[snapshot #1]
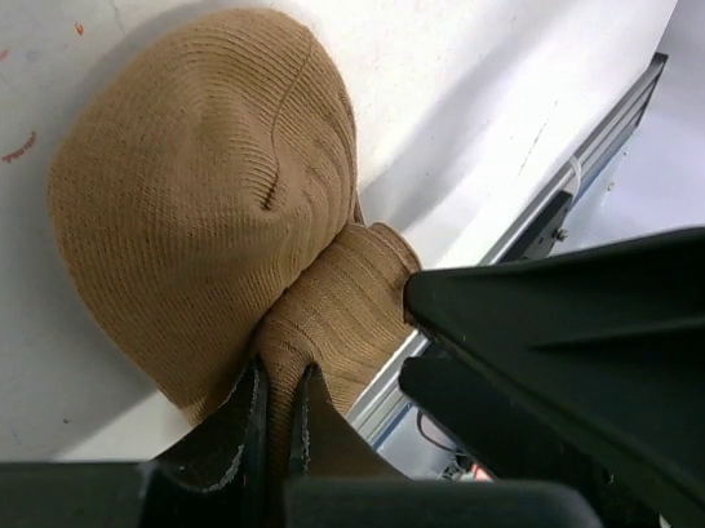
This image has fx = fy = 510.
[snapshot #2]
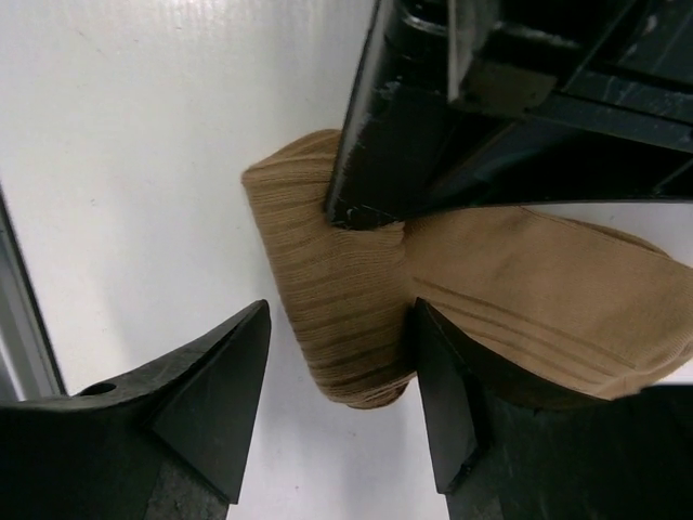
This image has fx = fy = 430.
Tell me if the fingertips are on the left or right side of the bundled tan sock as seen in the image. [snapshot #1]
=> right
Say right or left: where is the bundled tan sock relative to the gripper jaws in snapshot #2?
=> right
